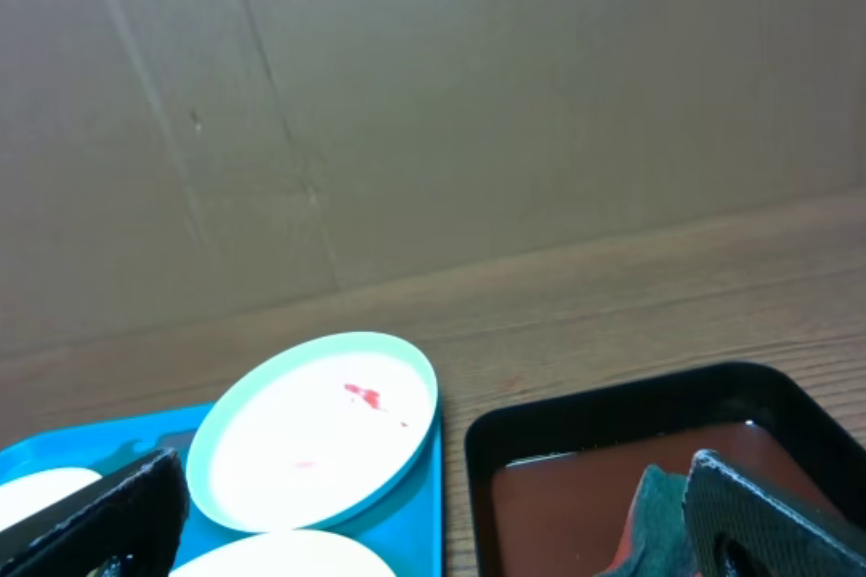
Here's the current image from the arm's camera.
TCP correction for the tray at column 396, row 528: left: 23 mm, down: 189 mm
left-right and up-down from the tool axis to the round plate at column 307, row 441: left: 96 mm, down: 195 mm
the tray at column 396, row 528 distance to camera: 310 mm
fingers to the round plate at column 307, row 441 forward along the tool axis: 232 mm
